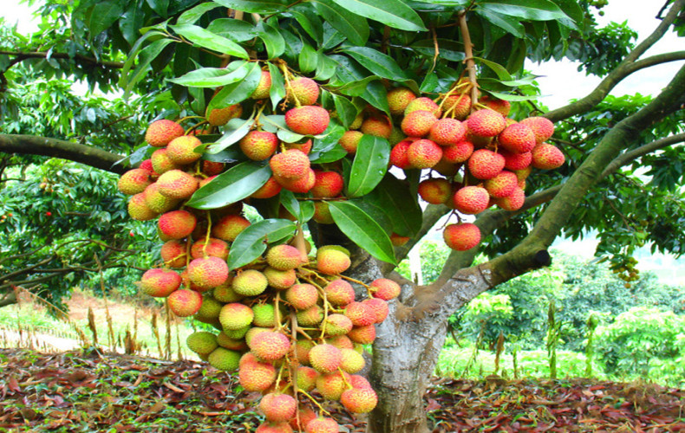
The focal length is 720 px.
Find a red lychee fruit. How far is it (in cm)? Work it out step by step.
Position in the image: (307, 119)
Opposite edges: (285, 119), (329, 120)
Span in pixels = sqrt((329 - 285)^2 + (120 - 119)^2) = 44 px
Real span: about 3.4 cm
Depth = focal length * real span / span in pixels = 720 * 3.4 / 44 = 55.6 cm
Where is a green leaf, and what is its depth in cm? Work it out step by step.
Position in the image: (231, 186)
Opposite edges: (186, 205), (270, 168)
Span in pixels = sqrt((270 - 186)^2 + (205 - 168)^2) = 92 px
Real span: about 7.0 cm
Depth = focal length * real span / span in pixels = 720 * 7.0 / 92 = 54.8 cm
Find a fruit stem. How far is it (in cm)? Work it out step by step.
Position in the image: (468, 56)
Opposite edges: (462, 10), (472, 109)
Span in pixels = sqrt((472 - 462)^2 + (109 - 10)^2) = 100 px
Real span: about 8.9 cm
Depth = focal length * real span / span in pixels = 720 * 8.9 / 100 = 64.1 cm
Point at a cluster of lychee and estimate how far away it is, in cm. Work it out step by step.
Position in the image: (463, 151)
Opposite edges: (362, 119), (558, 166)
Span in pixels = sqrt((558 - 362)^2 + (166 - 119)^2) = 202 px
Real span: about 17.1 cm
Depth = focal length * real span / span in pixels = 720 * 17.1 / 202 = 61.0 cm
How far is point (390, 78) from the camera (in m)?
0.654
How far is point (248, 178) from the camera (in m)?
0.568
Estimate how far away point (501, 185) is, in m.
0.610
